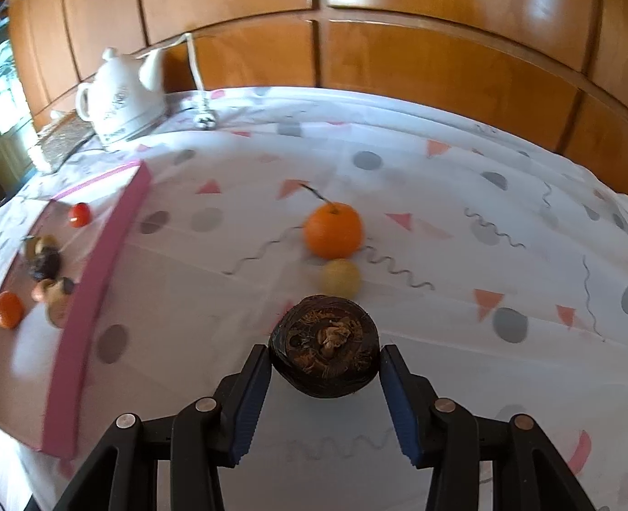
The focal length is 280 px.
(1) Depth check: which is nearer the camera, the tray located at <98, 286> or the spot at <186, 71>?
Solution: The tray located at <98, 286>.
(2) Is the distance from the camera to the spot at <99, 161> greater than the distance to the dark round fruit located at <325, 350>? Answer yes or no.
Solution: Yes.
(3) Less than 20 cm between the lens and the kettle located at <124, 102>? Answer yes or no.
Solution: No.
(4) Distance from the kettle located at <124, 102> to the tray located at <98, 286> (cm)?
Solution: 35.6 cm.
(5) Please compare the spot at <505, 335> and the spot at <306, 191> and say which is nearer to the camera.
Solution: The spot at <505, 335>.
